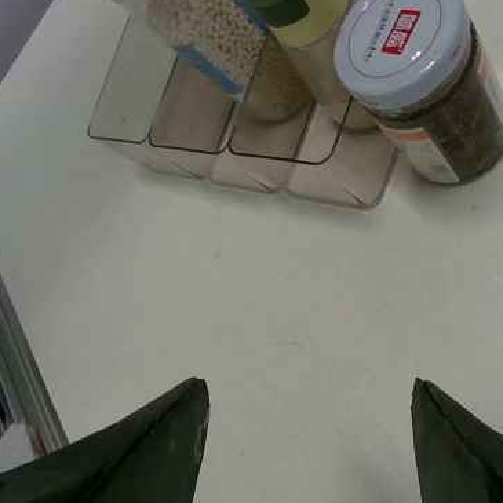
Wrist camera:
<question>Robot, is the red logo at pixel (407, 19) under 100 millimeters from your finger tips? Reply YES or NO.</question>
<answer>NO</answer>
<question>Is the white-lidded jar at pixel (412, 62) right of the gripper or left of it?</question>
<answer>Pretty sure it's right.</answer>
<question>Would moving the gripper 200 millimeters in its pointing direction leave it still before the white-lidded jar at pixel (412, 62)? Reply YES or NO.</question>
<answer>NO</answer>
